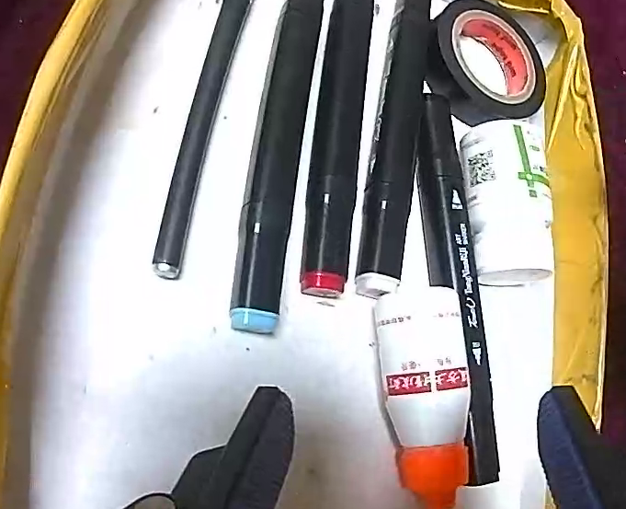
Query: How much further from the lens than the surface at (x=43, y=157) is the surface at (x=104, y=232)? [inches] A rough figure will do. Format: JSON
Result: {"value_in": 1}
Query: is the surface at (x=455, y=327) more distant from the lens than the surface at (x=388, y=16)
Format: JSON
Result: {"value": false}
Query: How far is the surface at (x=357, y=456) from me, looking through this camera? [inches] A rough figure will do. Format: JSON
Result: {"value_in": 7}
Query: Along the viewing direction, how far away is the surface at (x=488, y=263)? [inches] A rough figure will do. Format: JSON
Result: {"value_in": 8}
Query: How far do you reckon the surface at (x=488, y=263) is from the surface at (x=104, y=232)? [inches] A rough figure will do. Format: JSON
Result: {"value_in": 5}
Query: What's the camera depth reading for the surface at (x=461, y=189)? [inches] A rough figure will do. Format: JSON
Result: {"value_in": 8}
